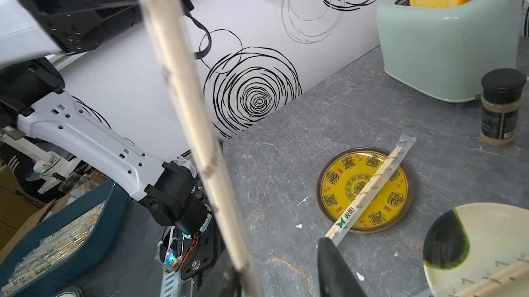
How much farther forward along the tool axis is the yellow patterned round plate at (345, 176) than the fingertips?
approx. 0.262 meters

